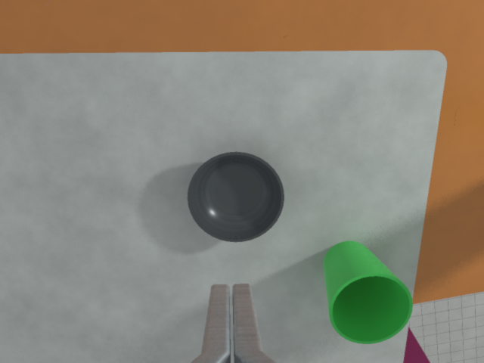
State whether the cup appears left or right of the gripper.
right

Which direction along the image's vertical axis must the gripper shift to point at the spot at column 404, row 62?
up

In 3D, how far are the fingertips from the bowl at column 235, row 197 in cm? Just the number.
30.5

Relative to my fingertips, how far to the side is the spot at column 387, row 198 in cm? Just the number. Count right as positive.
17.1

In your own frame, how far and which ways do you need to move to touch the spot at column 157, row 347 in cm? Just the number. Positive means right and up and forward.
[-9.0, -31.5, 26.0]

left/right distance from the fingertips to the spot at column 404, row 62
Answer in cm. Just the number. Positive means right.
17.2

